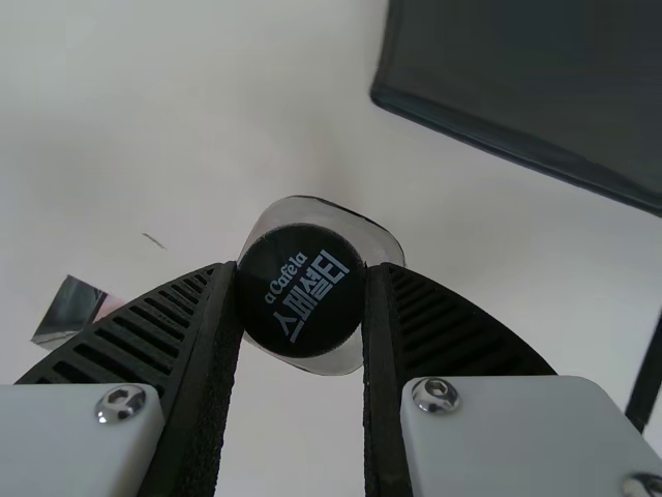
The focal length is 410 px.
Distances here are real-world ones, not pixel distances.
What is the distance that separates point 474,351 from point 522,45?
0.662 ft

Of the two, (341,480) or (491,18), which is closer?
(491,18)

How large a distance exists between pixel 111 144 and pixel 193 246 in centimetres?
11.7

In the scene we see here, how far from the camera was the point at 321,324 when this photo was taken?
0.116m

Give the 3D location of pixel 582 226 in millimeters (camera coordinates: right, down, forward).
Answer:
(206, -18, 331)

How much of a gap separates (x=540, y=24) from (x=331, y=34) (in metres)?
0.203

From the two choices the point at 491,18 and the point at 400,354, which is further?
the point at 491,18

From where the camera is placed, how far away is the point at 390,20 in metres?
0.254

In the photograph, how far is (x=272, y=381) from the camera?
319 millimetres

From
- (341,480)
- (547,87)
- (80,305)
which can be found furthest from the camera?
(80,305)

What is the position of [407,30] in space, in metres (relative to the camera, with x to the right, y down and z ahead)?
(0.047, -0.137, 0.255)

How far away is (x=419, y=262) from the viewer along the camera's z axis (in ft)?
1.079

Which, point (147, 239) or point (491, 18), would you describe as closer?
point (491, 18)

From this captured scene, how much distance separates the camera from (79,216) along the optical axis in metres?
0.339

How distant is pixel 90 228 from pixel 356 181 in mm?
226

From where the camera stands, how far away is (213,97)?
0.350 m

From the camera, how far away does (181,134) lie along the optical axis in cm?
34.6

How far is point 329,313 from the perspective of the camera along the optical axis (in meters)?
0.115

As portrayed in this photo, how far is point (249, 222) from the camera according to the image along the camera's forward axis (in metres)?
0.336

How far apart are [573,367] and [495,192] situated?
152mm

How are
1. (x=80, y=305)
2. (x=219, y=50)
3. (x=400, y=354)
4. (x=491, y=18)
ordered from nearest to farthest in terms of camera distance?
(x=400, y=354)
(x=491, y=18)
(x=80, y=305)
(x=219, y=50)

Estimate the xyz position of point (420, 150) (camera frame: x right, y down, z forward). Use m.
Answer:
(0.074, -0.082, 0.341)

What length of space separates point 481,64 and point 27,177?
0.369 meters
